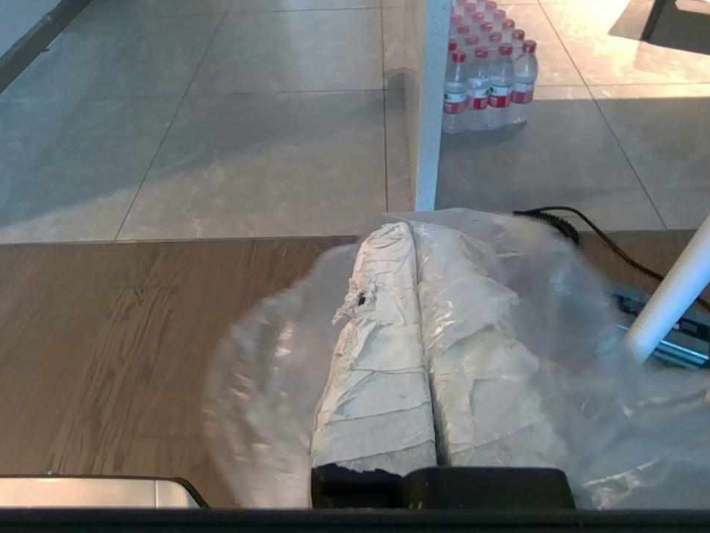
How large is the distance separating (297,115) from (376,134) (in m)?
0.245

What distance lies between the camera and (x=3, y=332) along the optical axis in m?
0.920

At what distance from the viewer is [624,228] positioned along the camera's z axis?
1020mm

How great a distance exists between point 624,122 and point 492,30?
444mm

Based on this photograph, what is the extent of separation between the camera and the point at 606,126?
126.5 cm

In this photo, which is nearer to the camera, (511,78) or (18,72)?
(511,78)

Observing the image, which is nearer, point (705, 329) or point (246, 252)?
point (705, 329)

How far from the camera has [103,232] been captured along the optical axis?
1.085 m

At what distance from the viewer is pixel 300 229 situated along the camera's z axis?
1.061m

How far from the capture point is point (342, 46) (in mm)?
1623

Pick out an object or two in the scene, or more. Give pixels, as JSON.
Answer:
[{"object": "trash bag", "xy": [562, 355]}]

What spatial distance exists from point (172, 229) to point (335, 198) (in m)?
0.373

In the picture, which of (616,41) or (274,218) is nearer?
(274,218)

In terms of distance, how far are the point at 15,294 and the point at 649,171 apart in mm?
1453

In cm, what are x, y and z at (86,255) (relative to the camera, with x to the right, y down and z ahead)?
(-58.0, -2.3, 103.9)

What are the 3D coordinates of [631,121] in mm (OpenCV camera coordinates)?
(760, -401, 1275)

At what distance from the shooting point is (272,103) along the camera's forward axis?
1.403 metres

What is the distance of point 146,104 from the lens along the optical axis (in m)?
1.434
